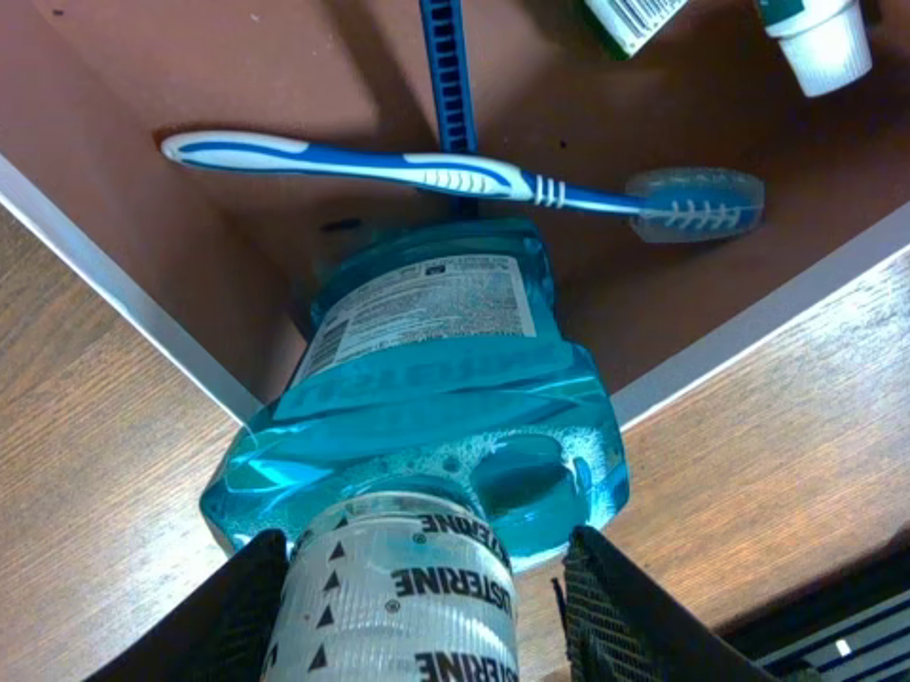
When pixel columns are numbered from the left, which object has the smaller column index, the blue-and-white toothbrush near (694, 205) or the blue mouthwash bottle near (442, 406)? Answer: The blue mouthwash bottle
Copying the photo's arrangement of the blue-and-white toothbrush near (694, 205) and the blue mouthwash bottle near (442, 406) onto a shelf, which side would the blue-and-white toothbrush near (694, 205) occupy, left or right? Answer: Right
